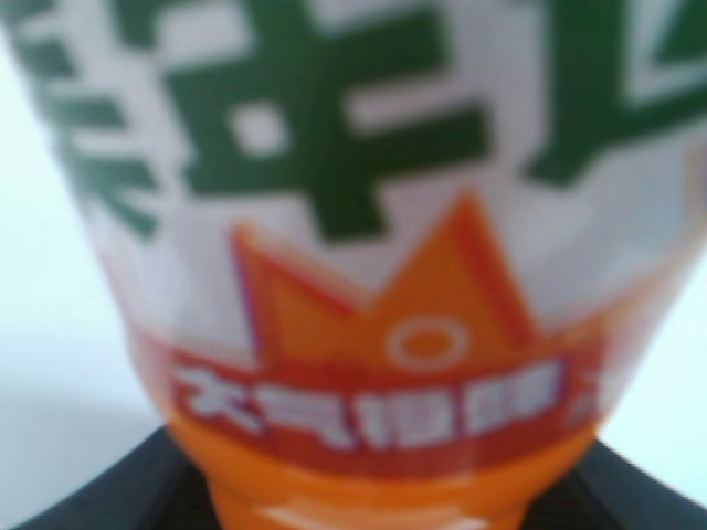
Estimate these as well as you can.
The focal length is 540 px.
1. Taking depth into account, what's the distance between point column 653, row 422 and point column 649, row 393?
approx. 1.0 cm
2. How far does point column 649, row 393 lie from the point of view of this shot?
approx. 19.4 cm
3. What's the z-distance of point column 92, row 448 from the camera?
approx. 18.4 cm
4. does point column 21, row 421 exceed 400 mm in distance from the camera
no
